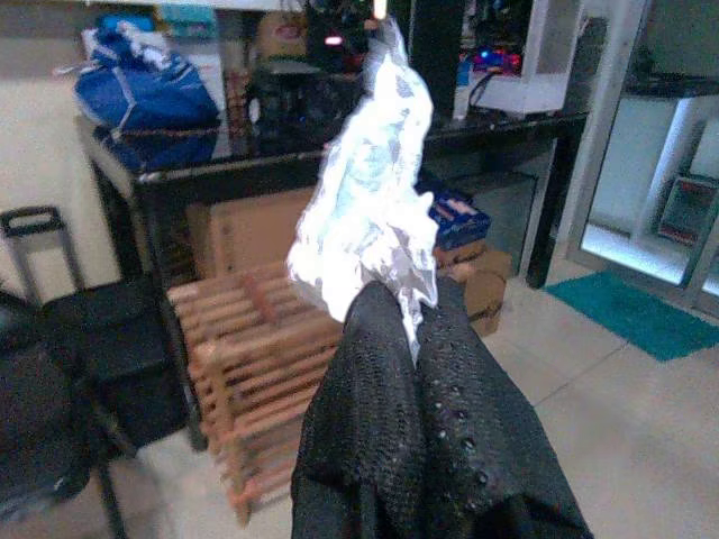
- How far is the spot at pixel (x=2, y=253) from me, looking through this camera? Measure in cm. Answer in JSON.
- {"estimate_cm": 123.5}
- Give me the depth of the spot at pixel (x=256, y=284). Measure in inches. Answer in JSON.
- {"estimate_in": 34.7}
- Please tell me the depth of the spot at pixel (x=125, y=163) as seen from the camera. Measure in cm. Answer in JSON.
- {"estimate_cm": 83.2}
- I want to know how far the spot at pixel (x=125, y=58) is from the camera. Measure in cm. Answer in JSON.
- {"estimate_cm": 102.7}
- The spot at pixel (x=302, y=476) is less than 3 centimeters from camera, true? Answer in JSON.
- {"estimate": false}
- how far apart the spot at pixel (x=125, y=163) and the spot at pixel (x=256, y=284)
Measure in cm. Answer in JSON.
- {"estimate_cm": 32.6}
